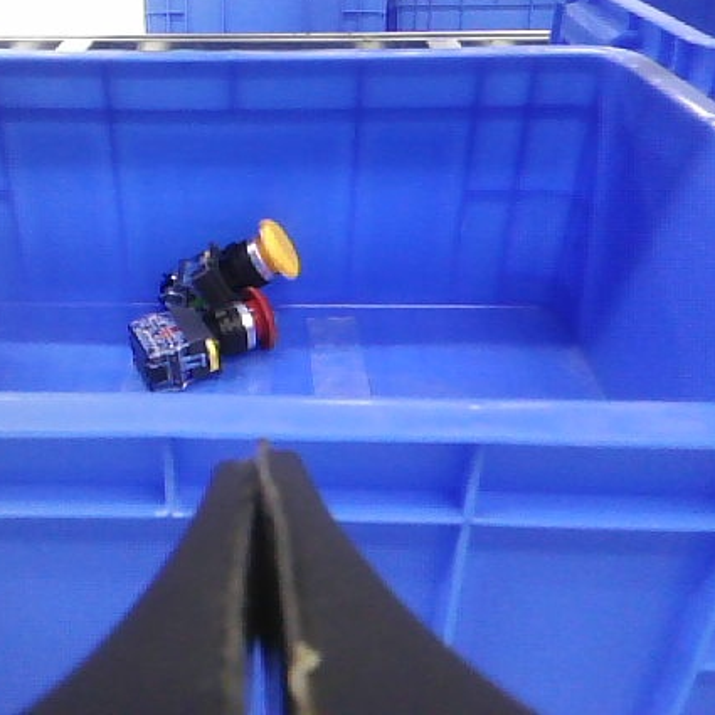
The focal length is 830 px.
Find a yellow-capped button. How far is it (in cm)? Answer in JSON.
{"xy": [273, 253], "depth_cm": 46.8}
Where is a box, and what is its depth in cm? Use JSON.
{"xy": [249, 416], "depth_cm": 18.2}
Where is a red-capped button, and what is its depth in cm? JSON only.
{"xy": [253, 323], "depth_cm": 46.7}
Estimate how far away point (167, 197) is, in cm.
48.6
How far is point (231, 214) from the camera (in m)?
0.490
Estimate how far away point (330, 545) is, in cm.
8.8
